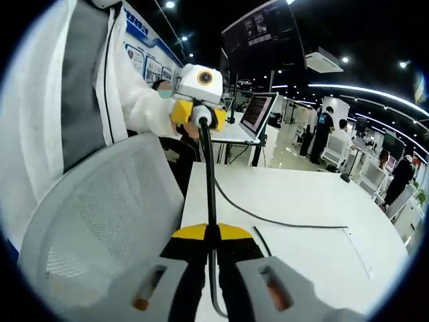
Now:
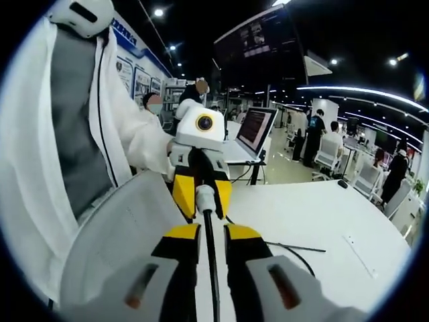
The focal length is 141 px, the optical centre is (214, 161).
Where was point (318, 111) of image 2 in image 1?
[327, 108]
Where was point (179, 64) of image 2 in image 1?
[191, 55]
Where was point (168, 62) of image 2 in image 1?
[180, 52]
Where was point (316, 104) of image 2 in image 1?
[326, 102]
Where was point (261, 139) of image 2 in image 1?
[261, 121]
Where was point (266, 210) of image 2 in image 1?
[262, 190]
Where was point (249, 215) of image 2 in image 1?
[245, 192]
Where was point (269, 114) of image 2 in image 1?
[270, 98]
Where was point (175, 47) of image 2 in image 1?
[186, 38]
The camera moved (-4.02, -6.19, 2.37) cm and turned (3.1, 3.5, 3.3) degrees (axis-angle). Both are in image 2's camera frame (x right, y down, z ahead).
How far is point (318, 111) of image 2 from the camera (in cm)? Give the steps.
In image 1: (327, 108)
Lens distortion: too large to triangulate
Depth by eye ≈ 267.2 cm
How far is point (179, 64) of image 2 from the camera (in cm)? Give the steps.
In image 1: (191, 55)
Lens distortion: too large to triangulate
Depth by eye ≈ 372.6 cm
